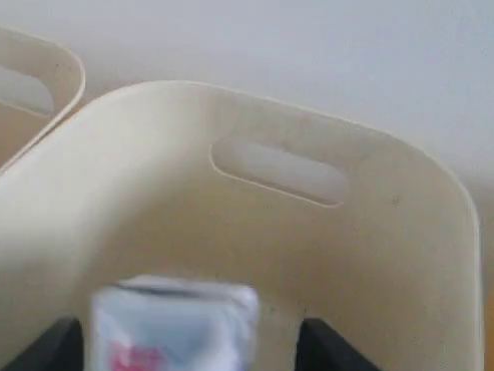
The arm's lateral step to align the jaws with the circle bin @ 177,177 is 0.009 m to the left.
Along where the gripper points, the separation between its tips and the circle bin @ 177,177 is 0.184 m.
